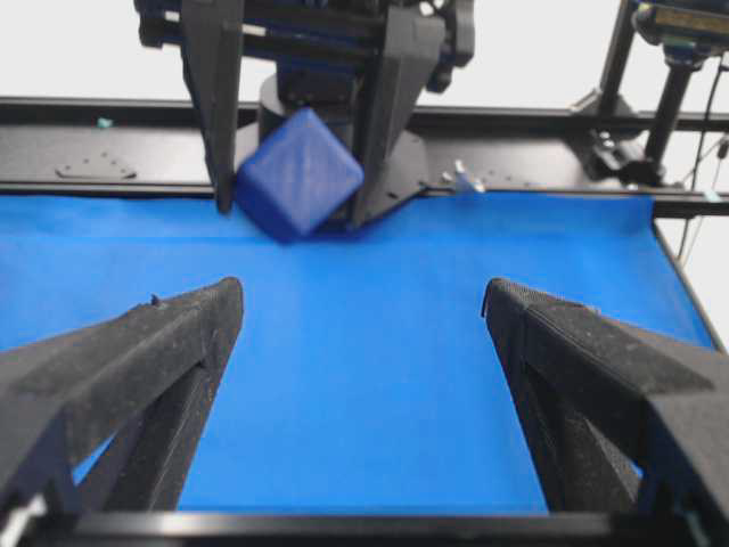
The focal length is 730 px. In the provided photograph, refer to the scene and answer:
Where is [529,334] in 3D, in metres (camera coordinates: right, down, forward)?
(0.033, 0.012, 0.134)

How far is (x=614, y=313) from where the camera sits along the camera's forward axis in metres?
0.586

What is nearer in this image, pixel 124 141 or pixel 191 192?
pixel 191 192

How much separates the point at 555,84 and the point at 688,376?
2.790 ft

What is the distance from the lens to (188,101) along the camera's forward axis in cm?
80.6

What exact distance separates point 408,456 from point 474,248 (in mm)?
231

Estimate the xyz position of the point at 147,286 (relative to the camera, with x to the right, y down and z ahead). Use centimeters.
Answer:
(-16.7, 1.5, 58.9)

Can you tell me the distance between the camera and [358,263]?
2.034 ft

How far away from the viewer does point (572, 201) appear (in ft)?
2.184

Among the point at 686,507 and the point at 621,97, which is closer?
the point at 686,507

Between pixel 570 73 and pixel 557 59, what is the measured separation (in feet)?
0.079

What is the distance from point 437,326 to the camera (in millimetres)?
567

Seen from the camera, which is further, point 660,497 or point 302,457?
point 302,457

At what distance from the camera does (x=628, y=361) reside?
0.338 ft

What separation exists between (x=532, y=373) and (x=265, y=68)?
789 millimetres

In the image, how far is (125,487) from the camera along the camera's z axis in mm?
126

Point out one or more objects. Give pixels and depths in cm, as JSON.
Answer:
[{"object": "black frame rail", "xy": [547, 165], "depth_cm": 76.0}]

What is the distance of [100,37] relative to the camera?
88.5 centimetres
